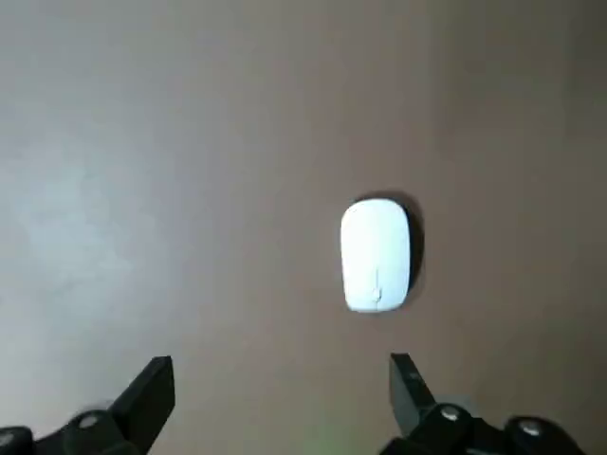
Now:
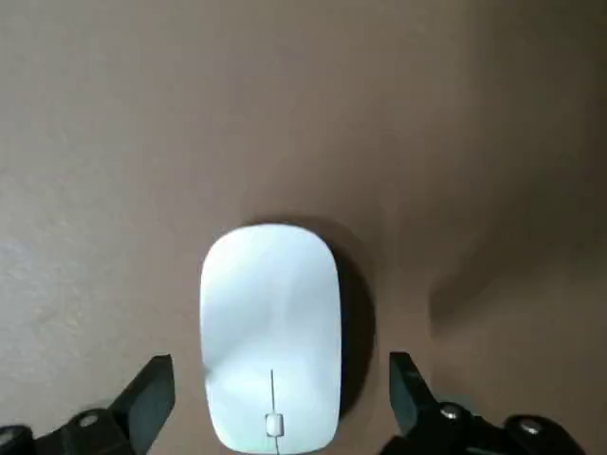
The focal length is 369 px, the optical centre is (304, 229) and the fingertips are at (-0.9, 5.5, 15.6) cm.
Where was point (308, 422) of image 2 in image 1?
[393, 292]
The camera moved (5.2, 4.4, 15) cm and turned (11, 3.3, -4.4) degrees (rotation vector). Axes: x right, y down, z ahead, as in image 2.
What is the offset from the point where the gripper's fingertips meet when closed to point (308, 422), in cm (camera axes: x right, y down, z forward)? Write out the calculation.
In image 1: (393, 292)
Lens distortion: small
Corrected for the turn = (393, 292) rotated by (-11, -3.3, 4.4) degrees = (367, 373)
Disparity in x = 367 - 308 = 59 px
Pixels from centre = 367 - 304 = 63 px
Depth = (focal length * move right - pixels from centre * move ahead) / disparity = (369 * 5.2 - 63 * 15) / 59 = (1918.8 - 945) / 59 = 973.8 / 59 = 16.5 cm
Right of the camera = (x - centre x) * depth / focal length = (308 - 304) * 16.5 / 369 = 0.2 cm
Down from the camera = (y - centre y) * depth / focal length = (422 - 229) * 16.5 / 369 = 8.6 cm
Offset = (right, down, depth) - fingertips = (0.2, 8.6, 16.5) - (-0.9, 5.5, 15.6) = (1.1, 3.1, 0.9) cm
Is that point where the fingertips would close? no
